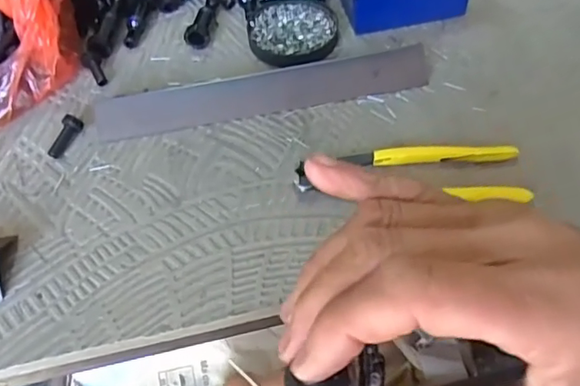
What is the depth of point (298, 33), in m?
0.504
